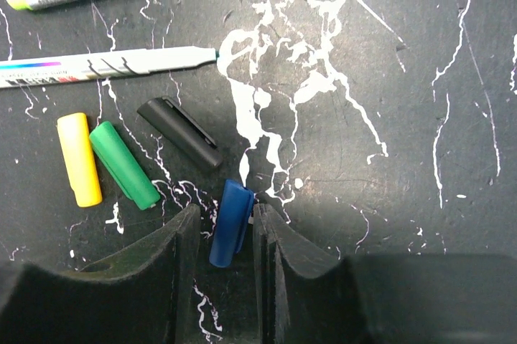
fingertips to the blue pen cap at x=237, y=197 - 1.0 centimetres
